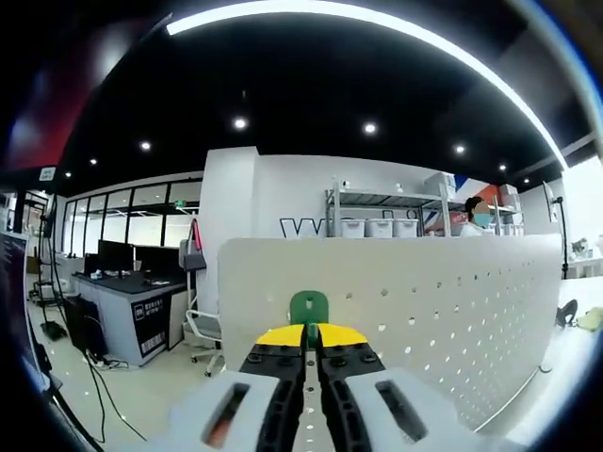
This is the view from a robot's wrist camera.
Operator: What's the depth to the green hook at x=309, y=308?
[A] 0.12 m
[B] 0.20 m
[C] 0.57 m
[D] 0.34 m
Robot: A
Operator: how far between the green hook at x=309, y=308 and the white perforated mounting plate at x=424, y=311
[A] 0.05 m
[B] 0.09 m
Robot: B
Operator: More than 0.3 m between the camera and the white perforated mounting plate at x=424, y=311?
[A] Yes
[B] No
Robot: B
